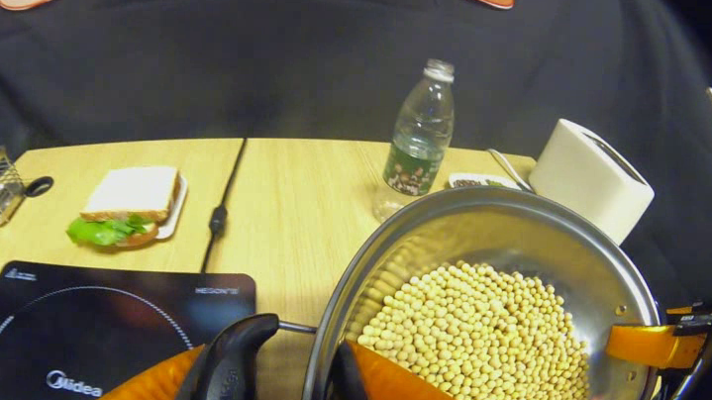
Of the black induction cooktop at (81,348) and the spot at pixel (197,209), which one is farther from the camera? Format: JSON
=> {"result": "spot at pixel (197,209)"}
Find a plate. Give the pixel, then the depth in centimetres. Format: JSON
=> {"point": [172, 218], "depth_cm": 31.3}
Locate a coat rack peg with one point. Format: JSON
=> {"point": null}
